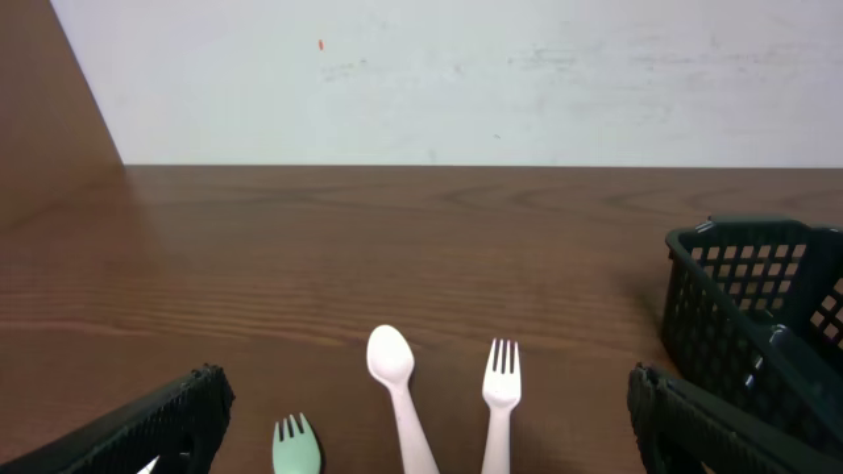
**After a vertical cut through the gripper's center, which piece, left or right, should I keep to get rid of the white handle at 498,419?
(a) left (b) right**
a

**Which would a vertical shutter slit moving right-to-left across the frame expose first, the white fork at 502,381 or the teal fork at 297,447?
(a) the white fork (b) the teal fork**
a

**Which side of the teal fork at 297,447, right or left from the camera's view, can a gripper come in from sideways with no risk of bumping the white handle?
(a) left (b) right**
a

